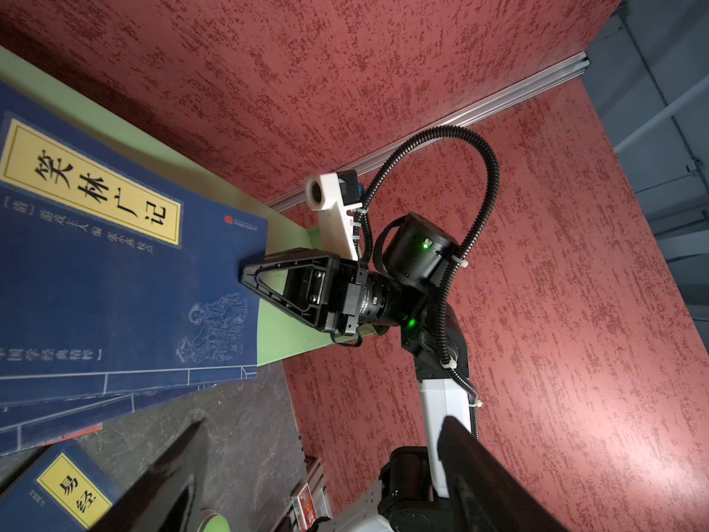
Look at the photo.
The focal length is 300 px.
Q1. Is it an upward or downward move in the gripper's image to point at the yellow title label at (42,167)?
A. up
B. down
A1. A

Q2. On which side, left or right, of the fingers is the blue book at (72,289)?
A. left
B. right
A2. A

Q3. How much left-right adjustment before the fingers are lined up with the yellow title label at (42,167)?
A. right: 135 millimeters
B. left: 135 millimeters
A3. B

Q4. On the wrist camera, does the arm need to shift up or down to be pointed dead at the blue book at (72,289)?
A. down
B. up
A4. B

Q5. Give me the depth of the yellow title label at (42,167).
A. 439 millimeters
B. 143 millimeters
C. 250 millimeters
D. 771 millimeters
A5. B

Q6. Work out how far the blue book at (72,289) is from the camera's viewpoint.
A. 65 millimeters
B. 143 millimeters
A6. B

